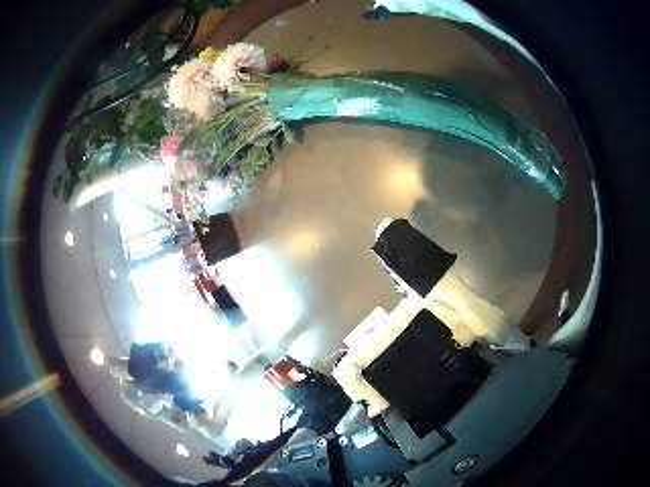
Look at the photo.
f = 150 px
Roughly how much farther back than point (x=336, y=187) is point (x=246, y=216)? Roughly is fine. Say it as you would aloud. one hundred twenty-six millimetres
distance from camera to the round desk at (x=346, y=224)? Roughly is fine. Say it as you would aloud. one hundred sixty-three millimetres
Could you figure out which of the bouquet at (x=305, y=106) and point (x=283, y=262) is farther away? point (x=283, y=262)
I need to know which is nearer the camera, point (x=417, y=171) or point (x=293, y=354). point (x=417, y=171)
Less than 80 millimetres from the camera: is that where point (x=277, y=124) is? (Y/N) N
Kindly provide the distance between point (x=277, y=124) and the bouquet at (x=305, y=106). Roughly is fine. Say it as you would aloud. forty-seven millimetres
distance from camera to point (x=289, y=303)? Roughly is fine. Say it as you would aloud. two hundred ninety-three millimetres
